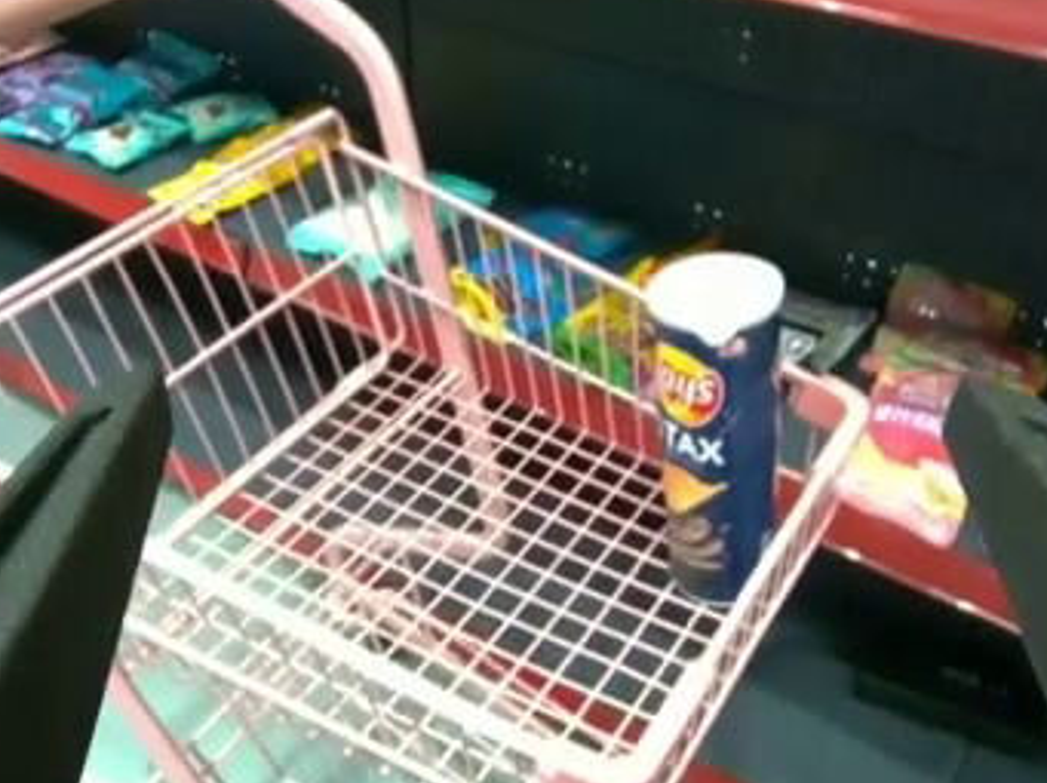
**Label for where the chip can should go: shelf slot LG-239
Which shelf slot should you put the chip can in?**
LG-239

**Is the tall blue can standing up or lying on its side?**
Standing upright

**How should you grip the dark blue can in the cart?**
Gently around its sides

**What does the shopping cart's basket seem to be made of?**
Metal wire

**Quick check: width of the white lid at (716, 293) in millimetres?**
67 mm

